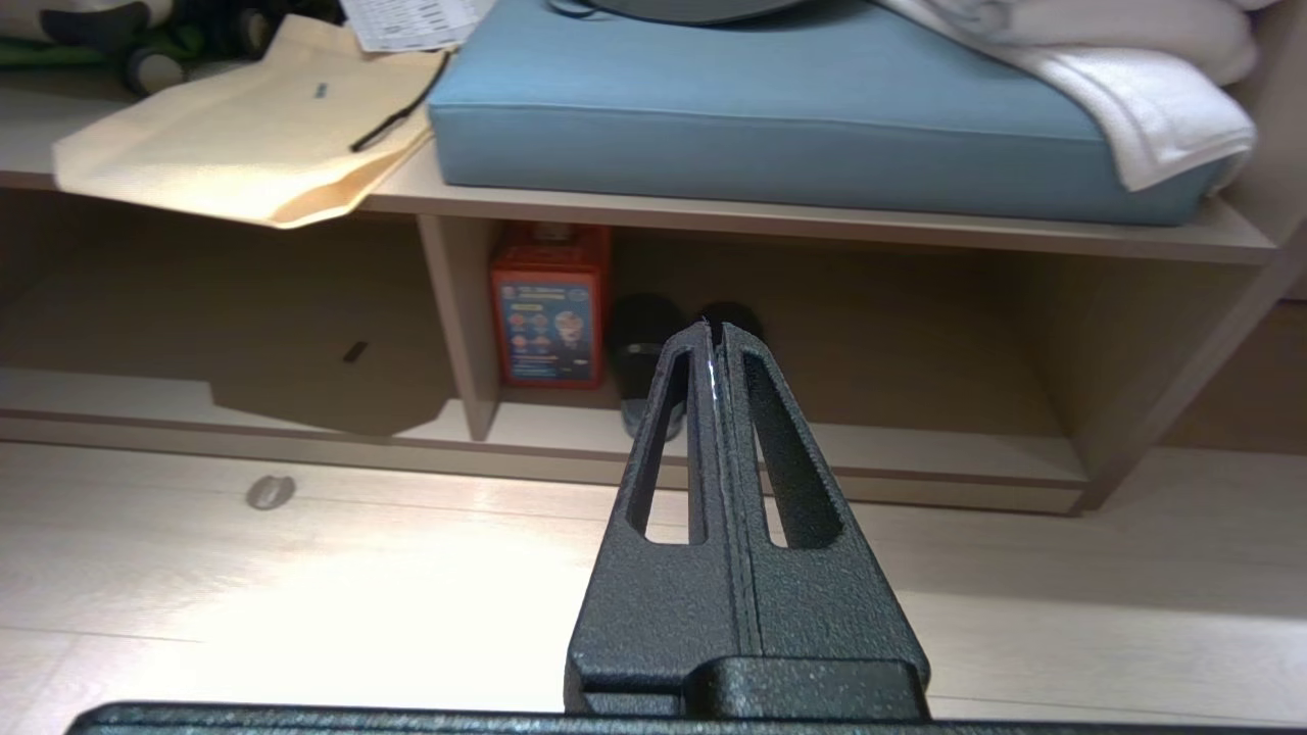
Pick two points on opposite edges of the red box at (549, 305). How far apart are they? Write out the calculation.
Physical span ≈ 14.1 cm
Opposite edges: (495, 303), (607, 308)
Span in pixels = √((607 - 495)² + (308 - 303)²) = 112 px
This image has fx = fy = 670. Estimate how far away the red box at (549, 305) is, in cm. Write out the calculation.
Depth = focal length × physical span / span in pixels = 670 × 14.1 / 112 = 84.3 cm
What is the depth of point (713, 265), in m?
1.132
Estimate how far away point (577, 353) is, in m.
0.886
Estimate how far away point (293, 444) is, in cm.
88.1
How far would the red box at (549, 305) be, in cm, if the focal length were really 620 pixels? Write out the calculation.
Depth = focal length × physical span / span in pixels = 620 × 14.1 / 112 = 78.1 cm
